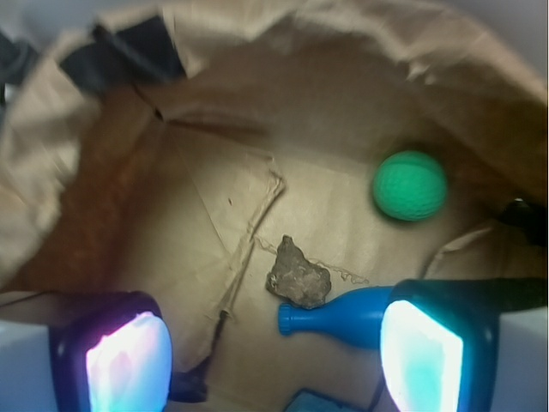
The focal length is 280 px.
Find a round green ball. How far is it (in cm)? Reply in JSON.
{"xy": [410, 186], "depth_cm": 15.0}
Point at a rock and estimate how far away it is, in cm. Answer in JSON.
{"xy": [296, 279], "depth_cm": 14.8}
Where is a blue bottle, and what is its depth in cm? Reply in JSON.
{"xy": [352, 318], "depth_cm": 14.8}
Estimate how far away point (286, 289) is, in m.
0.15
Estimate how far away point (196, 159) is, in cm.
19.3
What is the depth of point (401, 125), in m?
0.16
